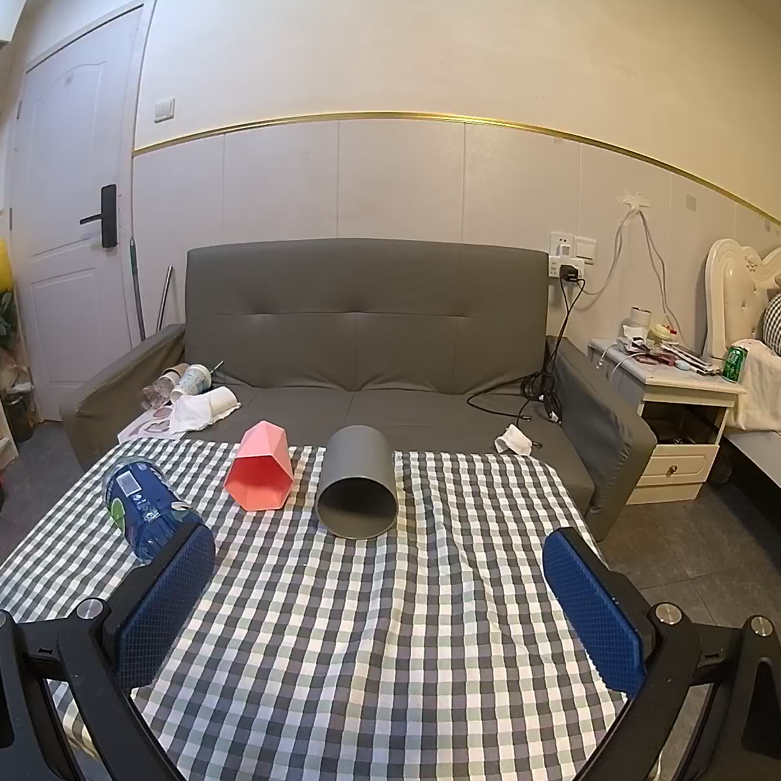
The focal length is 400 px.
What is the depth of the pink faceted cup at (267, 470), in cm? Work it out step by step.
True span: about 6.0 cm
Endpoints: (235, 458), (293, 480)
Span in the image = sqrt((293 - 235)^2 + (480 - 458)^2) = 62 px
Depth = focal length * true span / span in the image = 400 * 6.0 / 62 = 38.7 cm
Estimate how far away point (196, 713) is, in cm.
17.6
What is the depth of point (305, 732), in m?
0.176
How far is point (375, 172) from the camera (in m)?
1.067
